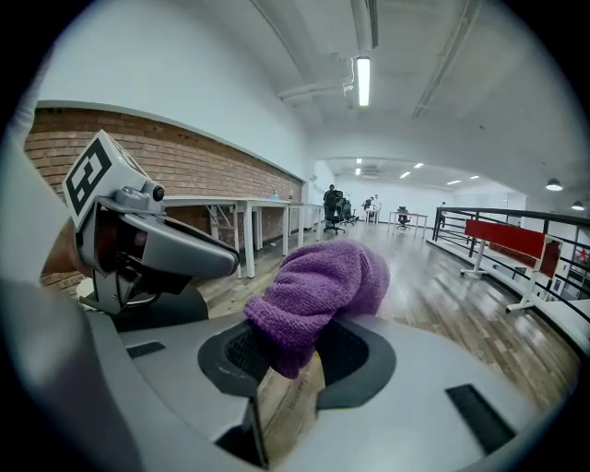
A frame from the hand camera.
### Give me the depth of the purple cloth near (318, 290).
About 7.5 centimetres.

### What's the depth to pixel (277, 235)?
About 280.6 centimetres.

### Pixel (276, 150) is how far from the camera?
About 221.9 centimetres.

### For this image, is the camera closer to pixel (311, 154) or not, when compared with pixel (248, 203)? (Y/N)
N.

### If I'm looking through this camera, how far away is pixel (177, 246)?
About 8.0 centimetres.

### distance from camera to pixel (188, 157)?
About 102.4 centimetres.

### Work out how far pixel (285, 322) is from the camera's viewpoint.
About 6.4 centimetres.

